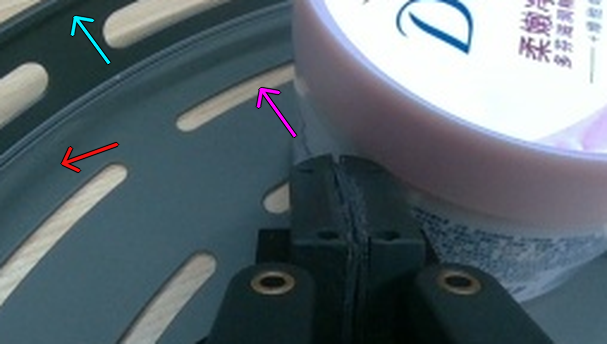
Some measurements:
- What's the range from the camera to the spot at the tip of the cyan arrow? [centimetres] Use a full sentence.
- Judging by eye, the spot at the tip of the cyan arrow is 13.8 cm from the camera.
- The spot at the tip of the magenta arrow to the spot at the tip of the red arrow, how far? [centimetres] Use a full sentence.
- distance from the spot at the tip of the magenta arrow to the spot at the tip of the red arrow is roughly 6.5 cm
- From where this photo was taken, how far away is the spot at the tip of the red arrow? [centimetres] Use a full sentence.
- The depth of the spot at the tip of the red arrow is 14.9 cm.
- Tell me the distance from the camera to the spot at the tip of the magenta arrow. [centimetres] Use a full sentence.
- Seen from the camera, the spot at the tip of the magenta arrow lies at a depth of 16.9 cm.
